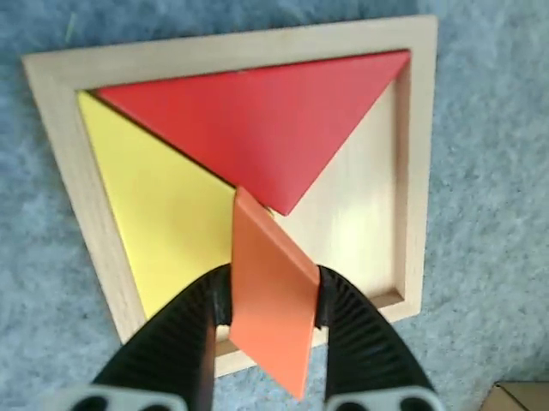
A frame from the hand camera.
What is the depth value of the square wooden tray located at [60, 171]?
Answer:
approx. 10.9 centimeters
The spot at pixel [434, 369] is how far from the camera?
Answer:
approx. 20.8 centimeters
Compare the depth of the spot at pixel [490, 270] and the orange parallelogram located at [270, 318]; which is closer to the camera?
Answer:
the orange parallelogram located at [270, 318]
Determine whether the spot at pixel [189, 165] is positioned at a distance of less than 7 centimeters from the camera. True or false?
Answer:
false
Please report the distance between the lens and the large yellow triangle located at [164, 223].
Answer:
approx. 12.4 centimeters
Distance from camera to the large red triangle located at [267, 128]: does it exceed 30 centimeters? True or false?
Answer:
false
